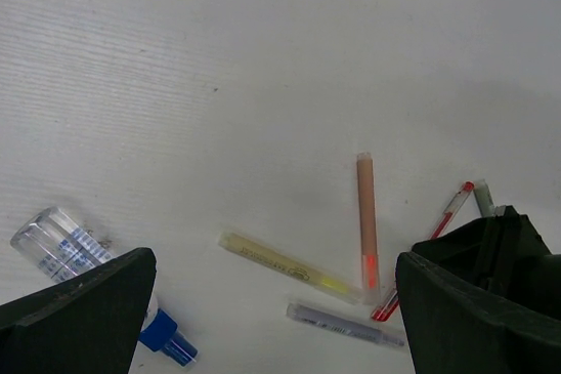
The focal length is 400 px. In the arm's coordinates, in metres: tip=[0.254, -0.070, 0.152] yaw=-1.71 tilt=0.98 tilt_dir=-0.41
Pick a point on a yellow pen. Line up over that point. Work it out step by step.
Yellow pen: pixel (233, 242)
Where the gripper would land: (207, 244)
Offset right in the image: about 0.018 m
Offset up in the image: about 0.002 m
Image right, in the arm's axes = (cos(yaw), sin(yaw)) = (cos(-1.71), sin(-1.71)) = (-0.139, -0.990)
Image up, in the arm's axes = (-sin(yaw), cos(yaw)) = (0.990, -0.139)
Move = offset right * image right + offset up * image up = 0.018 * (-0.139, -0.990) + 0.002 * (0.990, -0.139) = (-0.001, -0.018) m
Target = tip + move = (0.254, -0.070) + (-0.001, -0.018) = (0.253, -0.088) m
Length of the move = sqrt((-0.001)^2 + (-0.018)^2) = 0.018 m
Already lined up (within 0.02 m)? 0.018 < 0.02, so yes
